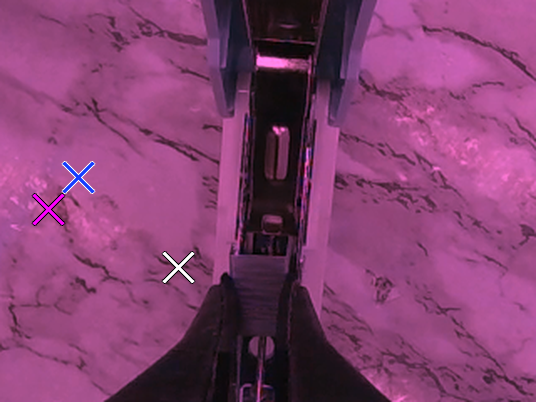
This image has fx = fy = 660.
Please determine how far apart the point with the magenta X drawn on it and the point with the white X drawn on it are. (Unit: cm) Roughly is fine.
4 cm
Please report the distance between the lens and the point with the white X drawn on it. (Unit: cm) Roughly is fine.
19 cm
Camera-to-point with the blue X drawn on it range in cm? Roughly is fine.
18 cm
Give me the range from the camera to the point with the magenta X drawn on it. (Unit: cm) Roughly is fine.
18 cm
